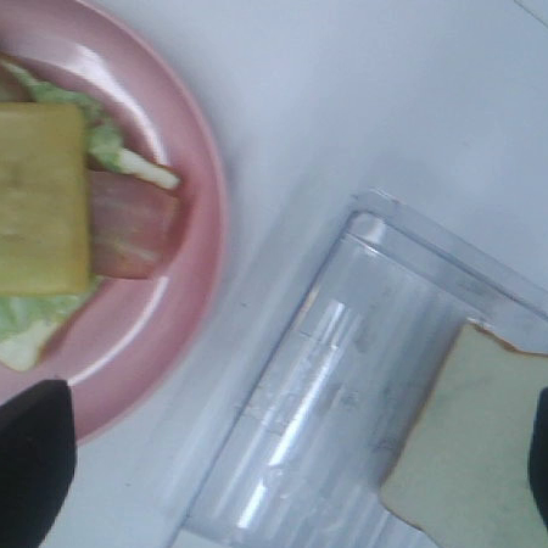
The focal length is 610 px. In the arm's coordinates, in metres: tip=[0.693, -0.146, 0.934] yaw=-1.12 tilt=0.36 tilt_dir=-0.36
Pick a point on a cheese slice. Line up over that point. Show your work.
Cheese slice: at (1, 165)
Where the gripper would land: (207, 296)
Gap right in the image ≈ -0.081 m
Gap up in the image ≈ 0.057 m
Image right, in the arm's axes = (cos(yaw), sin(yaw)) = (cos(-1.12), sin(-1.12)) = (0.436, -0.900)
Image up, in the arm's axes = (-sin(yaw), cos(yaw)) = (0.900, 0.436)
Move = gap right × image right + gap up × image up = -0.081 × (0.436, -0.900) + 0.057 × (0.900, 0.436) = (0.016, 0.098) m
New position = tip + move = (0.693, -0.146) + (0.016, 0.098) = (0.709, -0.048) m
Distance to move = √(0.016² + 0.098²) = 0.099 m
Lined up before the move (within 0.02 m)? 0.099 ≥ 0.02, so no
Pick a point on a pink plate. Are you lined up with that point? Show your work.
Pink plate: at (134, 329)
Where the gripper would land: (207, 296)
Gap right in the image ≈ -0.032 m
Gap up in the image ≈ -0.018 m
Image right, in the arm's axes = (cos(yaw), sin(yaw)) = (cos(-1.12), sin(-1.12)) = (0.436, -0.900)
Image up, in the arm's axes = (-sin(yaw), cos(yaw)) = (0.900, 0.436)
Move = gap right × image right + gap up × image up = -0.032 × (0.436, -0.900) + (-0.018) × (0.900, 0.436) = (-0.030, 0.021) m
New position = tip + move = (0.693, -0.146) + (-0.030, 0.021) = (0.663, -0.125) m
Distance to move = √((-0.030)² + 0.021²) = 0.037 m
Lined up (within 0.02 m)? 0.037 ≥ 0.02, so no
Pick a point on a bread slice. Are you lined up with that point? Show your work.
Bread slice: at (457, 484)
Where the gripper would land: (207, 296)
Gap right in the image ≈ 0.111 m
Gap up in the image ≈ -0.087 m
Image right, in the arm's axes = (cos(yaw), sin(yaw)) = (cos(-1.12), sin(-1.12)) = (0.436, -0.900)
Image up, in the arm's axes = (-sin(yaw), cos(yaw)) = (0.900, 0.436)
Move = gap right × image right + gap up × image up = 0.111 × (0.436, -0.900) + (-0.087) × (0.900, 0.436) = (-0.030, -0.138) m
New position = tip + move = (0.693, -0.146) + (-0.030, -0.138) = (0.663, -0.284) m
Distance to move = √((-0.030)² + (-0.138)²) = 0.141 m
Lined up (within 0.02 m)? 0.141 ≥ 0.02, so no
